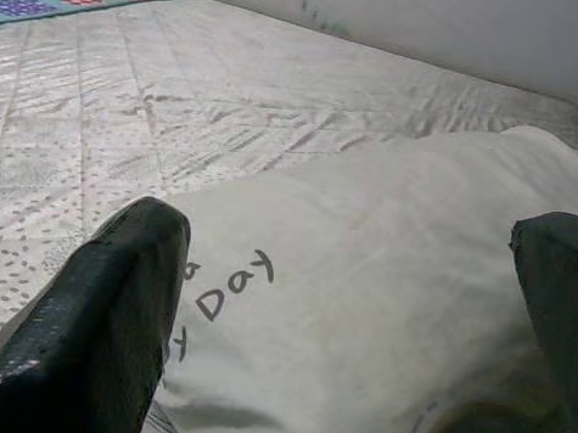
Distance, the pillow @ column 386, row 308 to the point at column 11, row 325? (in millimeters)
245
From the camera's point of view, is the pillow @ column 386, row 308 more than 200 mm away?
yes
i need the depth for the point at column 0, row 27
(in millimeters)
1022
